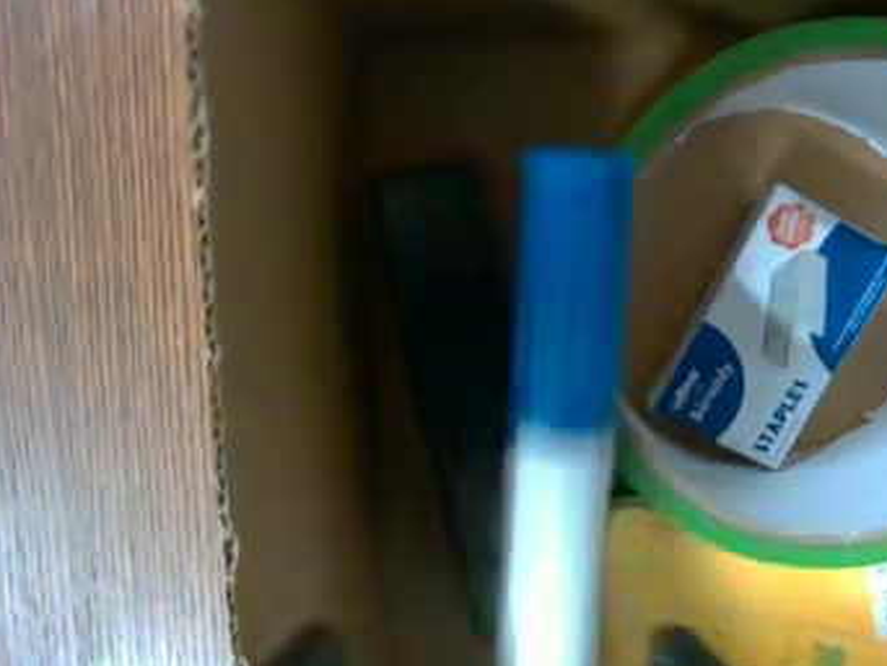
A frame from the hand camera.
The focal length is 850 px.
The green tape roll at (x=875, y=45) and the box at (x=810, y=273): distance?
2.0 inches
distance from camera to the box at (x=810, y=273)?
6.6 inches
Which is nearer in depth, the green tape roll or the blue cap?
the blue cap
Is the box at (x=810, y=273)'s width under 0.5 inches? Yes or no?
no
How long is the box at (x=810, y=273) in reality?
2.0 inches
